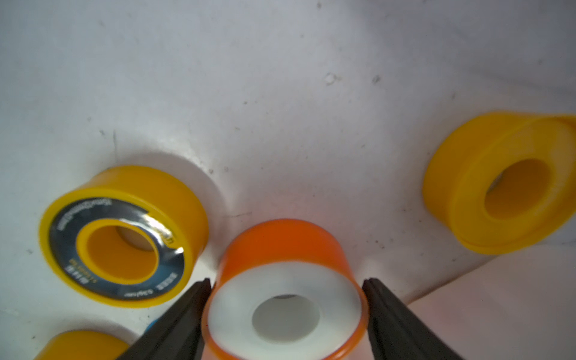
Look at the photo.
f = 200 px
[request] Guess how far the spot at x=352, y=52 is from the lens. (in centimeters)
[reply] 7.3 cm
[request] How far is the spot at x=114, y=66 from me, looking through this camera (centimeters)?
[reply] 7.0 cm
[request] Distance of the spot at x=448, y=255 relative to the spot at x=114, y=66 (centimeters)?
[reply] 17.4 cm
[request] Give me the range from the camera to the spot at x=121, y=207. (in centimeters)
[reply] 7.1 cm
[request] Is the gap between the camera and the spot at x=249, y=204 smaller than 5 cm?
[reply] no
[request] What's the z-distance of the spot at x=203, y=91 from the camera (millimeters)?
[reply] 75 mm
